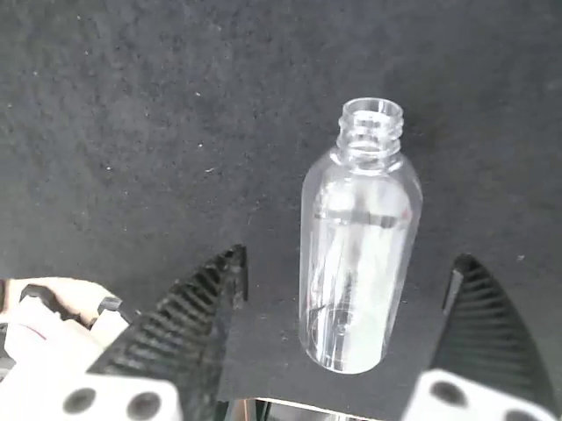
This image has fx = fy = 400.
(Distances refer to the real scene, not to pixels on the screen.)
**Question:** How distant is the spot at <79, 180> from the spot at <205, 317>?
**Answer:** 0.131 m

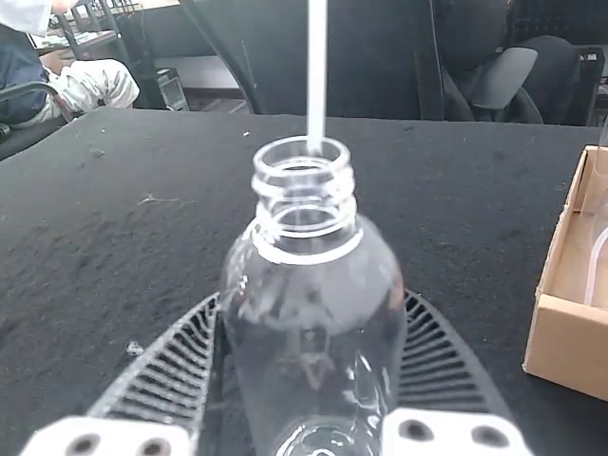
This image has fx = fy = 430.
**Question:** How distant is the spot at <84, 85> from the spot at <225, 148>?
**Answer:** 1.276 m

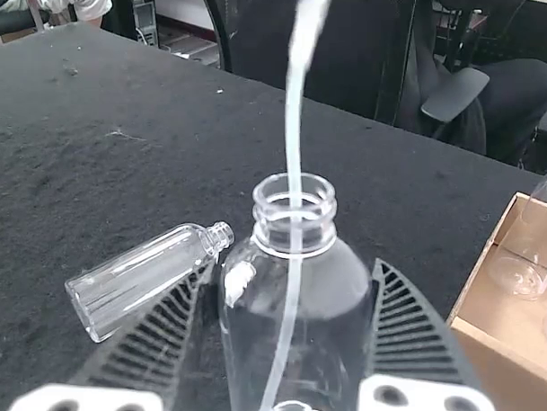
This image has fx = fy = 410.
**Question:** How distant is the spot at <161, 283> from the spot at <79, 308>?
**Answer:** 0.050 m

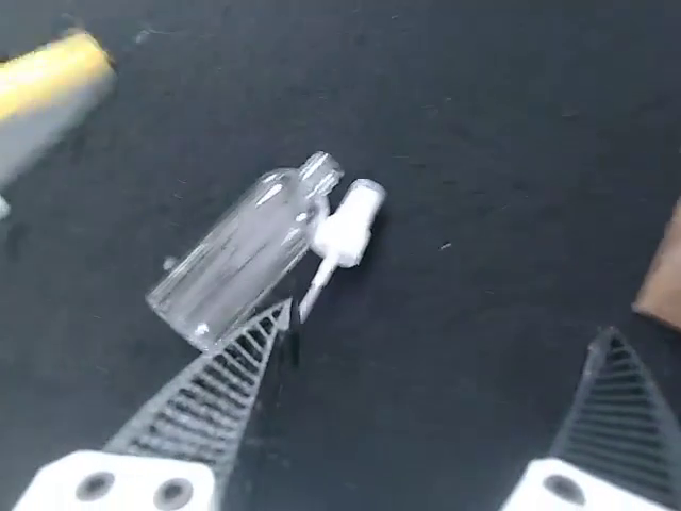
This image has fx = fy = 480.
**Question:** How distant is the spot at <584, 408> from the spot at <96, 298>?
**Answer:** 0.255 m

